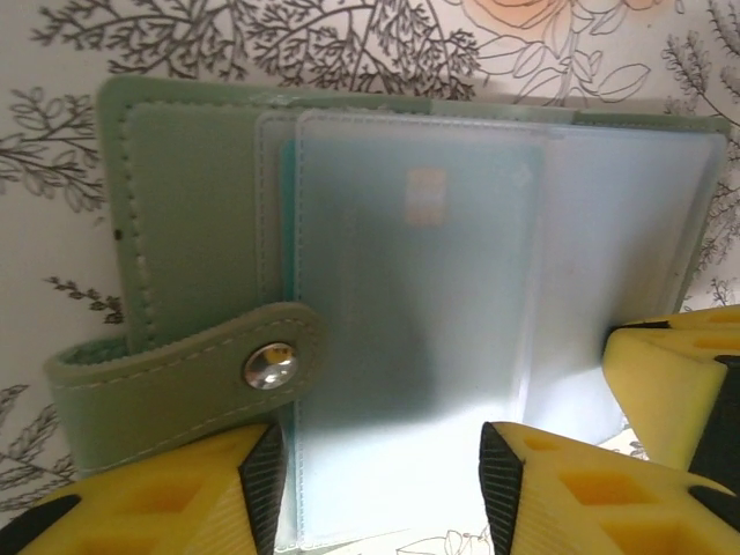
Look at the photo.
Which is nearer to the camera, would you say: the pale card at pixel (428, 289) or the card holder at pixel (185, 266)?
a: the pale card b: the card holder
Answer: b
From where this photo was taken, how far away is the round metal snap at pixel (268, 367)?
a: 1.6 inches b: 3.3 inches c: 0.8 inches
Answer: b
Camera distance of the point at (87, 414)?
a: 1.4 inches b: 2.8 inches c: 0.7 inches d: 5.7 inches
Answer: b
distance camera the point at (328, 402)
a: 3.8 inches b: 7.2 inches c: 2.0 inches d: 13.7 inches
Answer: a
